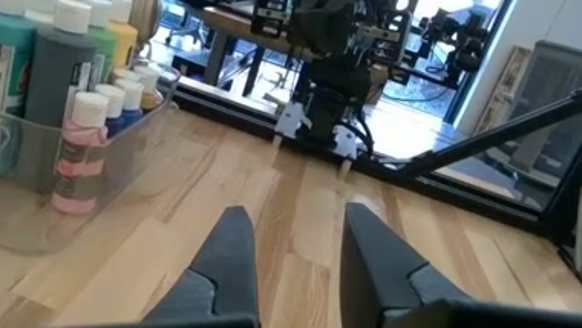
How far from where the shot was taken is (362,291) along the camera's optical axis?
0.084m

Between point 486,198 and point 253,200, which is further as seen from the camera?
point 486,198

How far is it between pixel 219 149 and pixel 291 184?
0.107 meters

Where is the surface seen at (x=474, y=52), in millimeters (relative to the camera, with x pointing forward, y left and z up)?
(1865, -659, 405)

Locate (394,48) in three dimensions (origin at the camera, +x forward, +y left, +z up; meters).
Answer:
(0.568, -0.115, 0.130)

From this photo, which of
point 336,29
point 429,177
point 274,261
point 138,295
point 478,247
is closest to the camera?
point 138,295

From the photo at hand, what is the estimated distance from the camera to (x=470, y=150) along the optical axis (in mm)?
730

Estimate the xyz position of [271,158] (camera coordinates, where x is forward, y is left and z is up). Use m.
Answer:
(0.684, 0.028, 0.008)

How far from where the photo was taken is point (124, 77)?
0.462m

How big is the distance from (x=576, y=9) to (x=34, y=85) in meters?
4.184

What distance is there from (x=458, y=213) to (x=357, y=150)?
0.166 metres

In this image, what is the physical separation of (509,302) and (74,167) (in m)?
0.446

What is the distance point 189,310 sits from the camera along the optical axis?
6.7 centimetres

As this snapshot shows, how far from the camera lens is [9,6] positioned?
0.373 meters

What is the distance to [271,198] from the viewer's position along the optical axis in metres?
0.571

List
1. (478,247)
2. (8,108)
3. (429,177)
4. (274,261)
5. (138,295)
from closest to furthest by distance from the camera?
(138,295)
(8,108)
(274,261)
(478,247)
(429,177)

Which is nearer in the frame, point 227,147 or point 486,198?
point 227,147

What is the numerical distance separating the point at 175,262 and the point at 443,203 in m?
0.465

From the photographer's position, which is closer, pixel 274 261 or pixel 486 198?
pixel 274 261

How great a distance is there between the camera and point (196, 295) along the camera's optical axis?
0.235ft

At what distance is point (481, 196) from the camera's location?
771 millimetres

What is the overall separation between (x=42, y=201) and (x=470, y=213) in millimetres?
594

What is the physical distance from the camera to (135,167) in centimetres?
47.8
